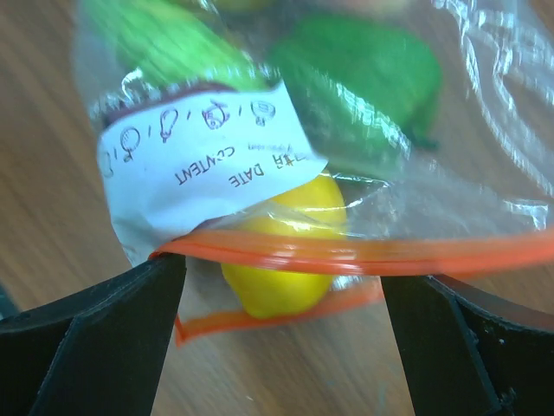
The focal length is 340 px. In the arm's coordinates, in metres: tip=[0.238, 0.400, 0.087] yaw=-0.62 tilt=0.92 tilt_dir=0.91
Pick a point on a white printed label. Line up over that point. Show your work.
White printed label: at (189, 160)
Where the gripper would land: (280, 254)
Offset right in the picture ≈ -0.036 m
Offset up in the picture ≈ 0.036 m
Picture right, in the arm's axes = (cos(yaw), sin(yaw)) = (cos(-0.62), sin(-0.62)) = (0.814, -0.581)
Picture up, in the arm's axes = (-sin(yaw), cos(yaw)) = (0.581, 0.814)
Move = offset right * picture right + offset up * picture up = -0.036 * (0.814, -0.581) + 0.036 * (0.581, 0.814) = (-0.008, 0.050) m
Target = tip + move = (0.238, 0.400) + (-0.008, 0.050) = (0.230, 0.450) m
Distance to move = sqrt((-0.008)^2 + 0.050^2) = 0.051 m
Lined up before the move (within 0.02 m)? 0.051 >= 0.02, so no
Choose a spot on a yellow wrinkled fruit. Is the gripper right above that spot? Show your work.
Yellow wrinkled fruit: at (270, 294)
Where the gripper would land: (280, 254)
Offset right in the picture ≈ -0.004 m
Offset up in the picture ≈ -0.022 m
Picture right, in the arm's axes = (cos(yaw), sin(yaw)) = (cos(-0.62), sin(-0.62)) = (0.814, -0.581)
Picture up, in the arm's axes = (-sin(yaw), cos(yaw)) = (0.581, 0.814)
Move = offset right * picture right + offset up * picture up = -0.004 * (0.814, -0.581) + (-0.022) * (0.581, 0.814) = (-0.016, -0.016) m
Target = tip + move = (0.238, 0.400) + (-0.016, -0.016) = (0.222, 0.384) m
Distance to move = sqrt((-0.016)^2 + (-0.016)^2) = 0.023 m
Lined up (within 0.02 m)? 0.023 >= 0.02, so no
